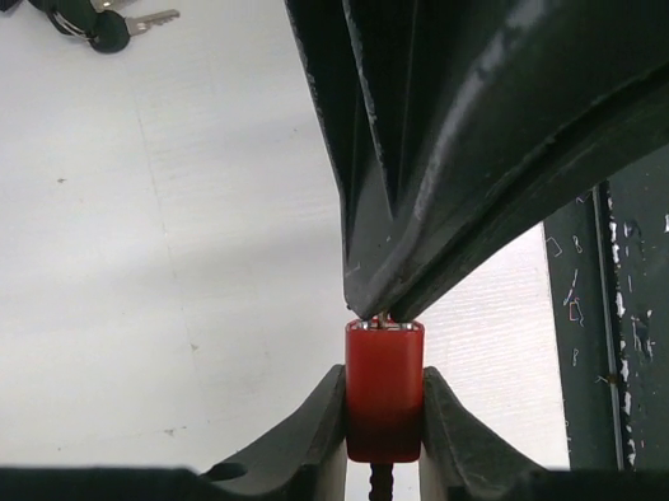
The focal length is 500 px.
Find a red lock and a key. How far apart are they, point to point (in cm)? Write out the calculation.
Red lock: pixel (384, 350), depth ≈ 11.1 cm
Key: pixel (116, 28), depth ≈ 28.3 cm
Gap in the image plane ≈ 23.4 cm
Depth gap = 28.3 - 11.1 = 17.2 cm
Total distance = sqrt(gap in the image plane^2 + depth gap^2) = sqrt(23.4^2 + 17.2^2) = 29.0 cm
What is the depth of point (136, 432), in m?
0.329
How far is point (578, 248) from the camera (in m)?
0.341
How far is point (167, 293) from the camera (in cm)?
31.5
